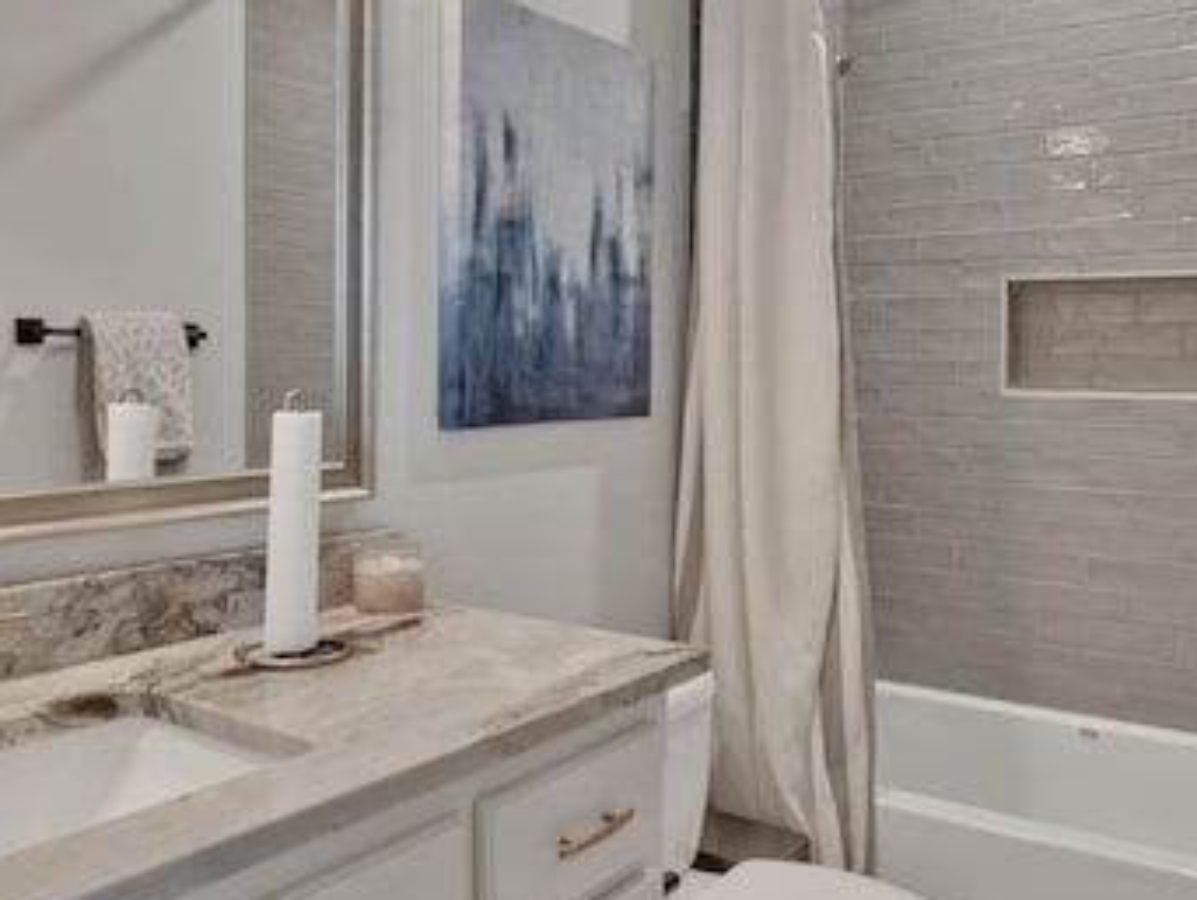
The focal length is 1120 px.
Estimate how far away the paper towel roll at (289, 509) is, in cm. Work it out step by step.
Endpoints: (296, 393), (291, 656)
True size ≈ 30.2 cm
Size in the image = √((296 − 291)² + (656 − 393)²) = 263 px
Depth = focal length × true size / size in the image = 1120 × 30.2 / 263 = 128.6 cm
